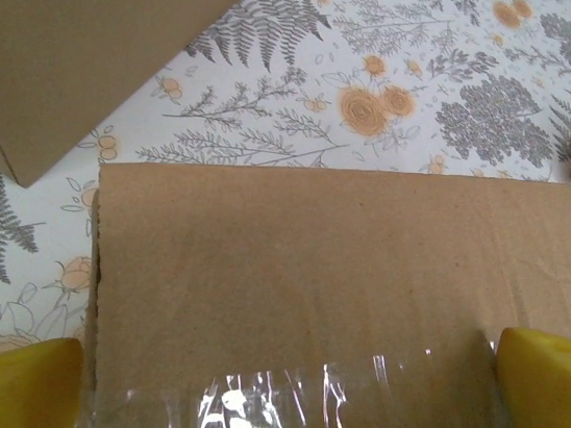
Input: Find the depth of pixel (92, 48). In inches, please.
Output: 7 in from the camera.
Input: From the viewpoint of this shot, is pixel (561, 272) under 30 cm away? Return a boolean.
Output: True
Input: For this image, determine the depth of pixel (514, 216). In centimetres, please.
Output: It's about 12 cm away.
